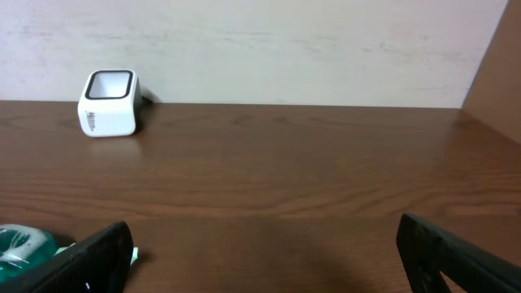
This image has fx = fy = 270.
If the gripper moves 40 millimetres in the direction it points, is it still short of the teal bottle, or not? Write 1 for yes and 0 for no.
1
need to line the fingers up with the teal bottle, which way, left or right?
left
